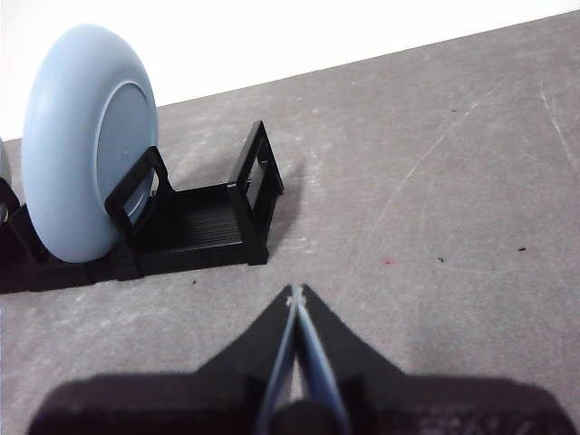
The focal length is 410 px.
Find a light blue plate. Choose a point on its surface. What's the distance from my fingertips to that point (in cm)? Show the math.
Where the fingertips would meet: pixel (296, 295), depth ≈ 13.4 cm
Light blue plate: pixel (91, 113), depth ≈ 28.8 cm
Ahead = object depth - fingertip depth = 28.8 - 13.4 = 15.4 cm
Right of the fingertips ≈ -14.4 cm
Down from the fingertips ≈ -9.8 cm
Distance = √(ahead² + right² + down²) = √(15.4² + (-14.4)² + (-9.8)²) = 23.2 cm
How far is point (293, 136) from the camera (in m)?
0.53
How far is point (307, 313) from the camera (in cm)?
10.7
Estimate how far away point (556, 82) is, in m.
0.47
